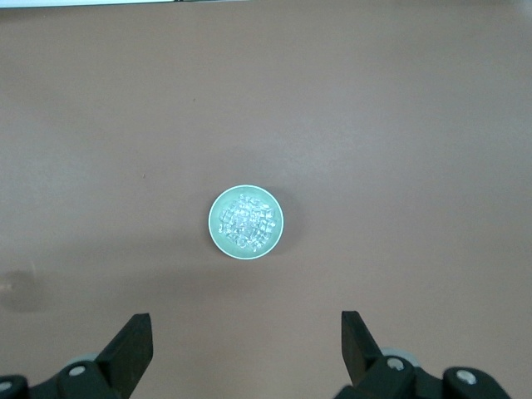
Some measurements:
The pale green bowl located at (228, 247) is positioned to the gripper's left.
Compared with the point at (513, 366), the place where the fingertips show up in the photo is higher.
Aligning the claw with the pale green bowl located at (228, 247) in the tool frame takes 6 cm to the left and 8 cm down.
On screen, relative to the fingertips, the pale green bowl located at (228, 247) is higher.
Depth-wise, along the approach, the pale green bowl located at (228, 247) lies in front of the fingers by 43 cm.
